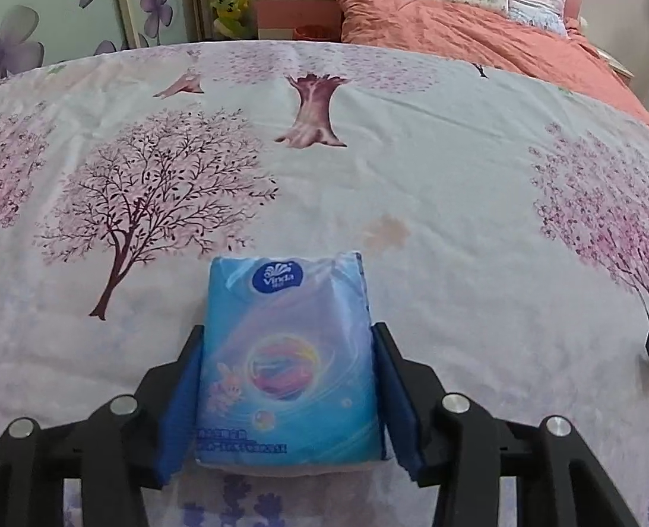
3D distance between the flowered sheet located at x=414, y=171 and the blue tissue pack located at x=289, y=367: 0.132 m
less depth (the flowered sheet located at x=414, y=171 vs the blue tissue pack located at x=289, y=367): the blue tissue pack
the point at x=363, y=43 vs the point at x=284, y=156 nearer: the point at x=284, y=156
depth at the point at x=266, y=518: 0.091 m
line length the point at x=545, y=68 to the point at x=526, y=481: 1.492 m
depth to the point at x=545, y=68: 1.054 m
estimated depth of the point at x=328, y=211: 0.166 m
